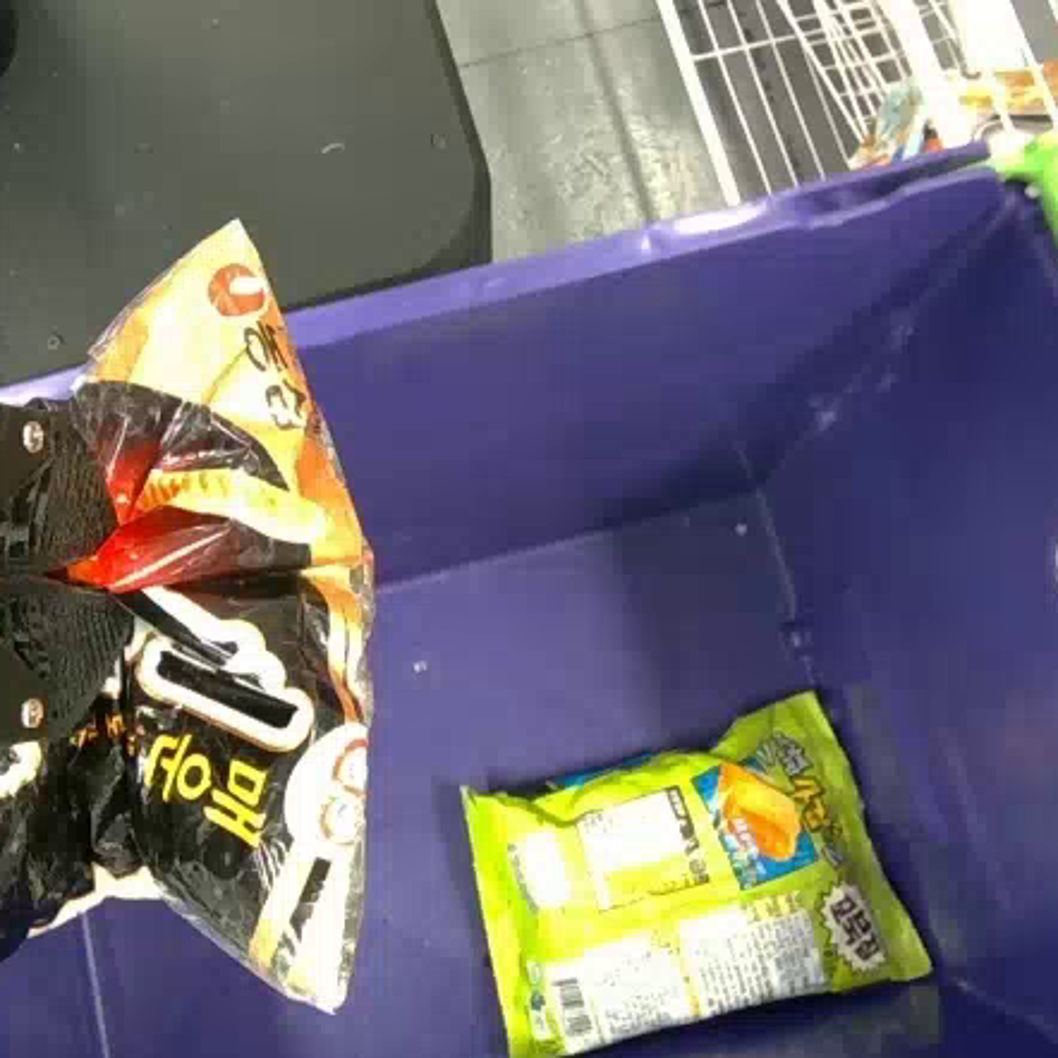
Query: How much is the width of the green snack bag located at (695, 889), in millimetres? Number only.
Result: 92
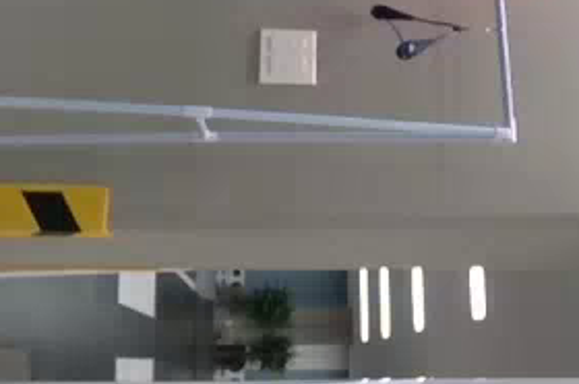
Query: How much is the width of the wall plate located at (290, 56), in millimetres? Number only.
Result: 122
